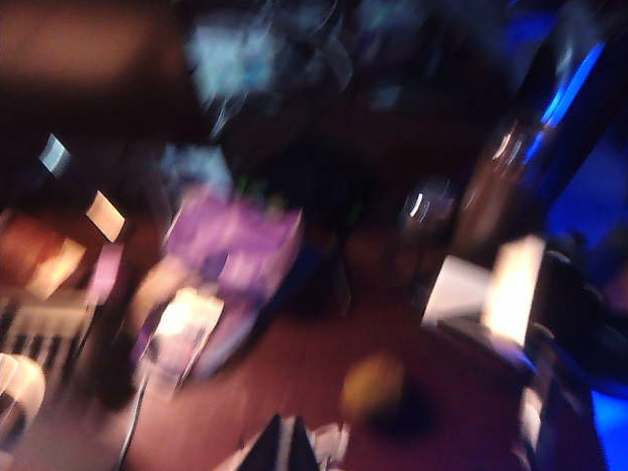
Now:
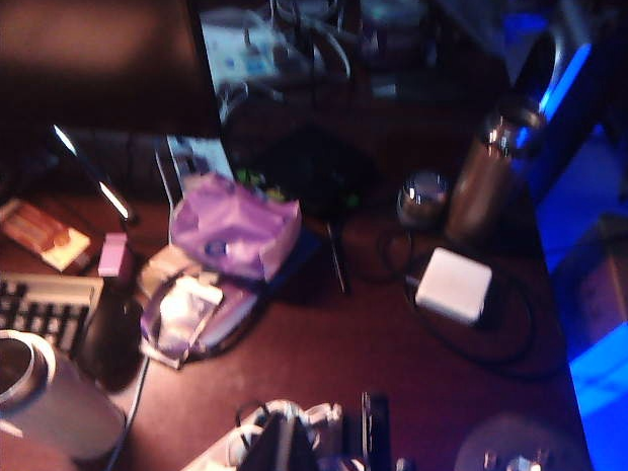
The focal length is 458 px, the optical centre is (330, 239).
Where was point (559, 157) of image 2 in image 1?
[566, 163]
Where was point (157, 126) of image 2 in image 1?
[155, 133]
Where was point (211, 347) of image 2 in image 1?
[212, 364]
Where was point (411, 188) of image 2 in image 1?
[419, 196]
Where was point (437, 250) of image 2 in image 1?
[446, 259]
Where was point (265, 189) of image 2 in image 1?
[268, 197]
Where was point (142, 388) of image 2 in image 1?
[140, 407]
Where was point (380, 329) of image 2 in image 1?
[388, 343]
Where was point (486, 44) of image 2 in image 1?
[494, 47]
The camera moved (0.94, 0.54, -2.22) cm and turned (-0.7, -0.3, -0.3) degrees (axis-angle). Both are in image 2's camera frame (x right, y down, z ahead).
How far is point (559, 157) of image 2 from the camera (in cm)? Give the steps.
In image 1: (566, 163)
Lens distortion: small
With the camera's turn undone = (566, 163) rotated by (0.7, 0.3, 0.3) degrees = (570, 158)
Shift in x = 570 - 559 = 11 px
Pixels from centre = 570 - 330 = 240 px
Depth = (focal length * move right - pixels from centre * move ahead) / shift = (458 * 0.94 - 240 * (-2.22)) / 11 = (430.52 - (-532.8)) / 11 = 963.32 / 11 = 87.6 cm
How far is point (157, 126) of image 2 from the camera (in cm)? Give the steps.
In image 1: (155, 133)
Lens distortion: small
With the camera's turn undone = (155, 133) rotated by (0.7, 0.3, 0.3) degrees = (158, 126)
Shift in x = 158 - 157 = 1 px, too small to triangulate
Estimated depth ~ 54.2 cm
